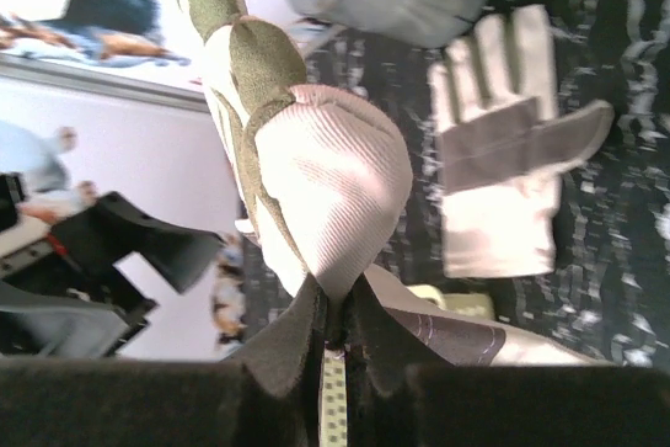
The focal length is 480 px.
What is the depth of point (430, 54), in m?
0.558
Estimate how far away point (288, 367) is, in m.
0.074
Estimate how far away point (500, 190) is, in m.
0.459
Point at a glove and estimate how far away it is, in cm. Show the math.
Location: (507, 143)
Edges: (514, 13), (535, 273)
Span in pixels = √((535 − 514)² + (273 − 13)²) = 261 px
Real span ≈ 25.2 cm
Distance from the camera = focal length × real span ÷ span in pixels = 480 × 25.2 ÷ 261 = 46.3 cm
